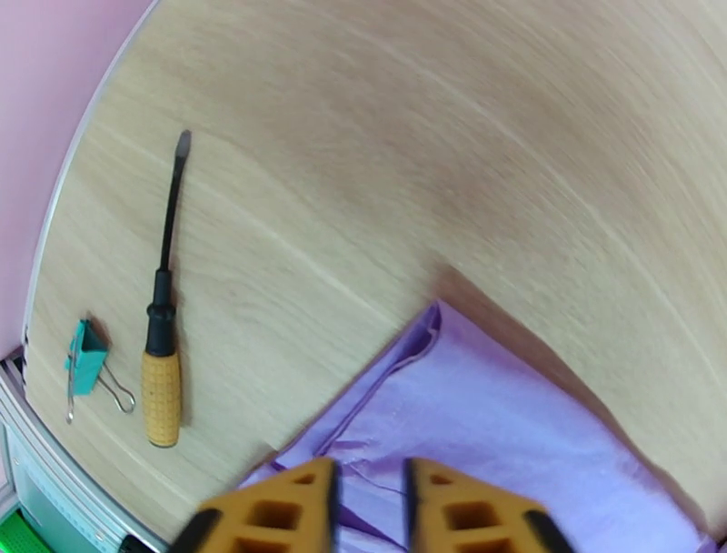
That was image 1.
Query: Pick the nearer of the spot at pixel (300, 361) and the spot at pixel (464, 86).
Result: The spot at pixel (464, 86)
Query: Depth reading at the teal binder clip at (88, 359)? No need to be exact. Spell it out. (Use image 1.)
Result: Seventeen centimetres
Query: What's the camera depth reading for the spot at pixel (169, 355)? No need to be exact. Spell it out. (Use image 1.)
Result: Seventeen centimetres
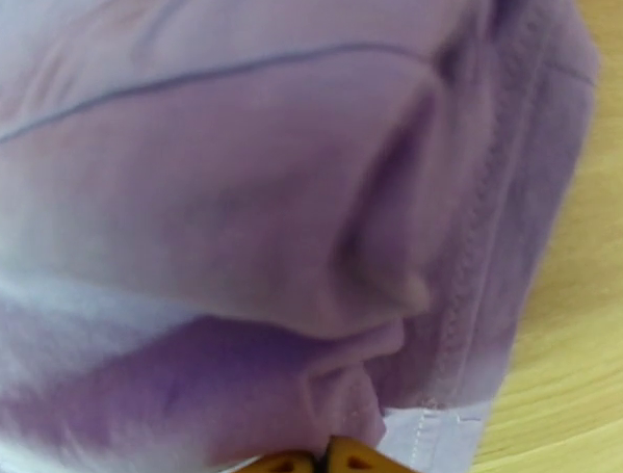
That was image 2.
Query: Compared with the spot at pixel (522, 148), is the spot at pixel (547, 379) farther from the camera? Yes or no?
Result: Yes
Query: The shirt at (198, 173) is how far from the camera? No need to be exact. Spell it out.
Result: Eight centimetres
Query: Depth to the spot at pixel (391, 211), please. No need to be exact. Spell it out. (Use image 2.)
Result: Eight centimetres
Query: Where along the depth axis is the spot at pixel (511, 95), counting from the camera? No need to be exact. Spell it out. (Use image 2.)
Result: Eight centimetres
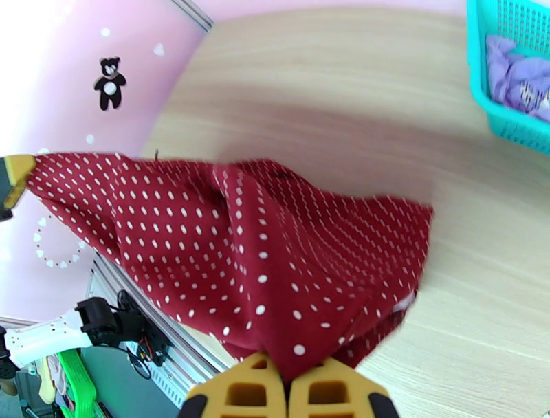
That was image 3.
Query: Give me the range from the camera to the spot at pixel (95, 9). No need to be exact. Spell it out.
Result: Forty-three centimetres
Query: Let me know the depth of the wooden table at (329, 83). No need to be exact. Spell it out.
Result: Forty-three centimetres
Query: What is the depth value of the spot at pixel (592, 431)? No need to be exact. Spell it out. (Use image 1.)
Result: Sixteen centimetres
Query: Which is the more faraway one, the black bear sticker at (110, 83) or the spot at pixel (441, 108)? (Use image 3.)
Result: The black bear sticker at (110, 83)
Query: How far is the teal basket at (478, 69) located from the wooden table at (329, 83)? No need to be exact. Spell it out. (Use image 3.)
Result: Twenty-six centimetres
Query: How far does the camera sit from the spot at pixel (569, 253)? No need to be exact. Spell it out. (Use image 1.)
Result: Fifteen centimetres
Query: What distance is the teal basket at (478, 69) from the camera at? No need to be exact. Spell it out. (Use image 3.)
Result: Twenty-two centimetres
